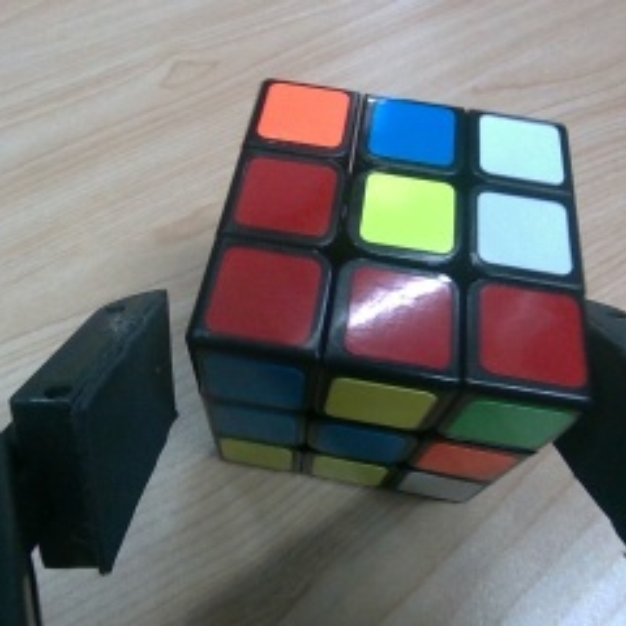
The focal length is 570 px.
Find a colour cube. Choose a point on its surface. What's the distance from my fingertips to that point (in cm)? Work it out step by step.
Where the fingertips would meet: at (353, 351), depth ~ 11.4 cm
Colour cube: at (387, 329), depth ~ 7.4 cm
Forward = object depth - fingertip depth = 7.4 - 11.4 = -4.0 cm
Right of the fingertips ~ 0.1 cm
Down from the fingertips ~ -0.5 cm
Distance = sqrt(forward**2 + right**2 + down**2) = sqrt((-4.0)**2 + 0.1**2 + (-0.5)**2) = 4.0 cm
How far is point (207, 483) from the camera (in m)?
0.122
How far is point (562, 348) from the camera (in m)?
0.067
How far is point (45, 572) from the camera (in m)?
0.111
